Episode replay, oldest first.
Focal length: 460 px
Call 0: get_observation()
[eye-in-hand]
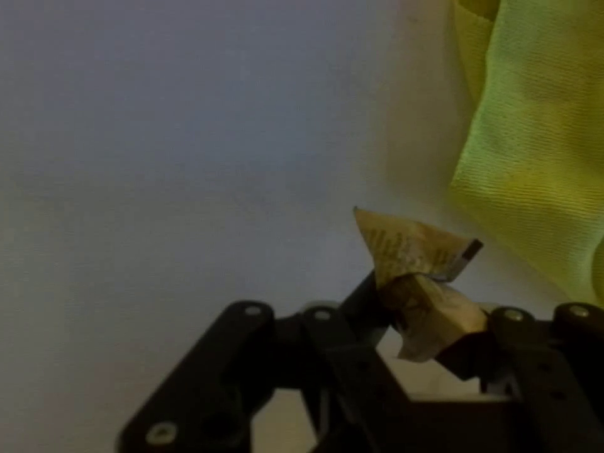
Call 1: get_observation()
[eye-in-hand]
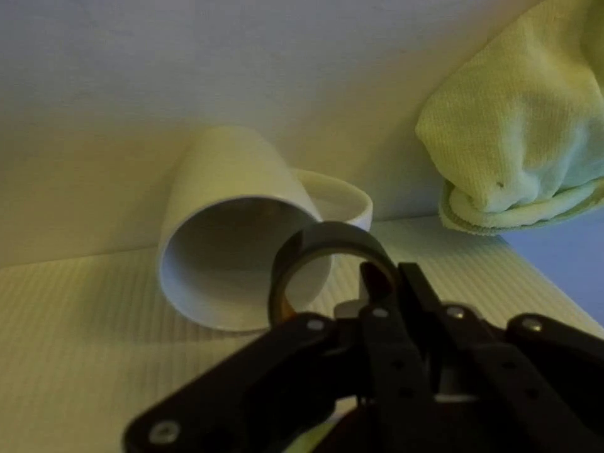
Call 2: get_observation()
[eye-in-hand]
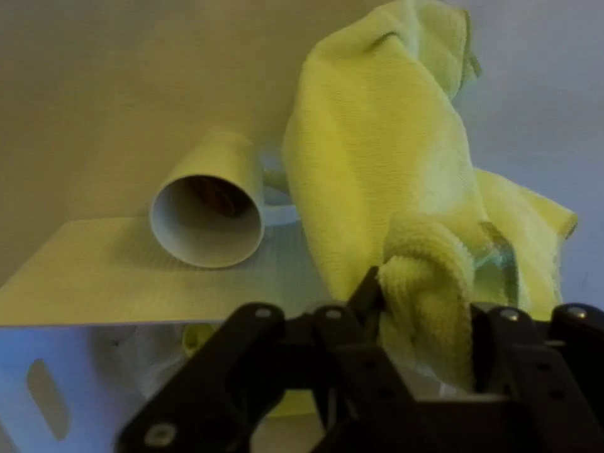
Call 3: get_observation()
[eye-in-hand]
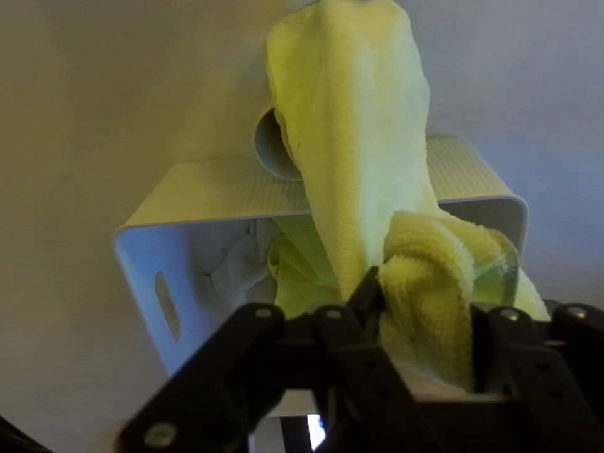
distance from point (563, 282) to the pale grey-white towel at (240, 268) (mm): 444
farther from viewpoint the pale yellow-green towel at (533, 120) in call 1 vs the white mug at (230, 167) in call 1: pale yellow-green towel
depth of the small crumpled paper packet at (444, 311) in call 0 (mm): 126
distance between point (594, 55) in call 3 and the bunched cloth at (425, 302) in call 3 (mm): 474
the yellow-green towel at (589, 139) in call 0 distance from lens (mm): 227
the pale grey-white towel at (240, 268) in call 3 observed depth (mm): 597
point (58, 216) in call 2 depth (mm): 455
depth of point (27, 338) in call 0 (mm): 273
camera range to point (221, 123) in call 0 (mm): 251
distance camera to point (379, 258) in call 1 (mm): 160
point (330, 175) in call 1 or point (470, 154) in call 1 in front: point (470, 154) in call 1
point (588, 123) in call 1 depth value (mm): 271
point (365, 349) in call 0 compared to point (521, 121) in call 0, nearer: point (365, 349) in call 0
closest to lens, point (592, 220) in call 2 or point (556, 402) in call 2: point (556, 402) in call 2
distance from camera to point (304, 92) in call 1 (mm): 285
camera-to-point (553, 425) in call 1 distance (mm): 77
